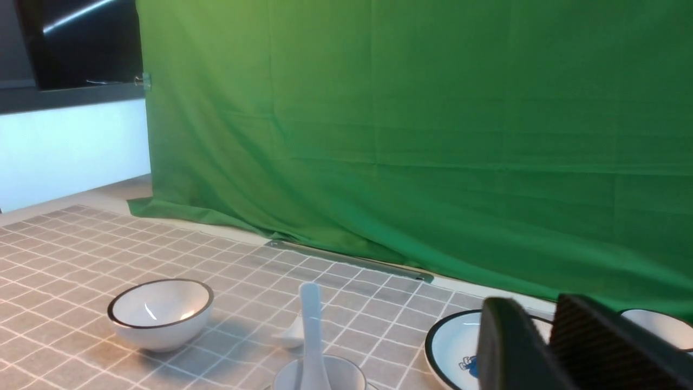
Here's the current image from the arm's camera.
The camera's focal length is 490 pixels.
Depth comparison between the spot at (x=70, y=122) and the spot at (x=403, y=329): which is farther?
The spot at (x=70, y=122)
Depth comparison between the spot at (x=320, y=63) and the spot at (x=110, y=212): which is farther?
The spot at (x=110, y=212)
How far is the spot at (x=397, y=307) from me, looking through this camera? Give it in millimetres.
Around 669mm
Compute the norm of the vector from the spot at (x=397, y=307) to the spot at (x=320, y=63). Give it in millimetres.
Around 386mm
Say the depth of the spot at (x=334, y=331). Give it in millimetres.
Around 608mm
